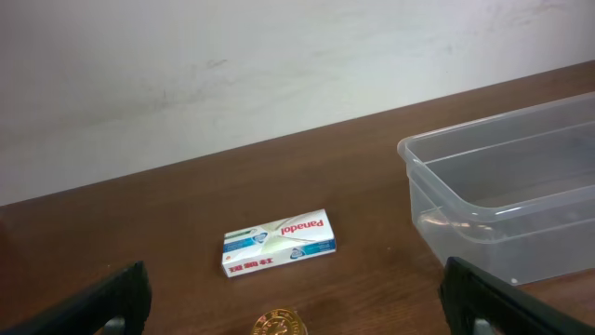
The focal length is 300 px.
The box at (294, 238) — how wide is it in reality? Use a full sentence.
Answer:
To grasp the box at (294, 238), the gripper must open about 4.8 centimetres.
Checking: how far is the container at (500, 168) from the box at (294, 238)? Use a full sentence.
Answer:
The real-world distance between the container at (500, 168) and the box at (294, 238) is approximately 24.1 centimetres.
How long is the box at (294, 238), measured along its longest visible side? Use a full sentence.
Answer:
The longest visible dimension of the box at (294, 238) is 12.2 centimetres.
